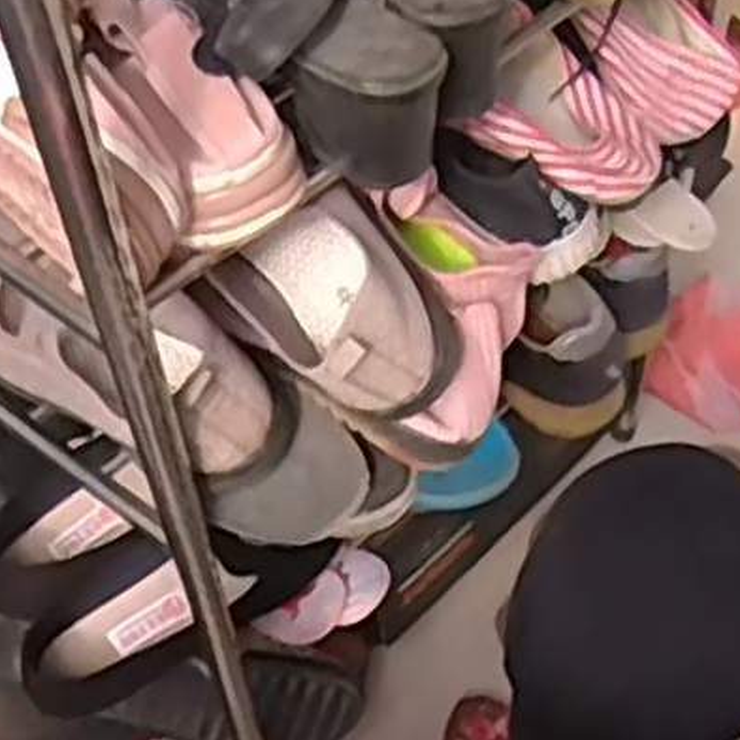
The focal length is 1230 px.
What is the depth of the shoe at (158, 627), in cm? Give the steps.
Opposite edges: (46, 713), (332, 541)
Actual span across the view ~ 21.6 cm
Span in pixels = sqrt((332 - 46)**2 + (713 - 541)**2) = 334 px
Depth = focal length * actual span / span in pixels = 1230 * 21.6 / 334 = 79.5 cm
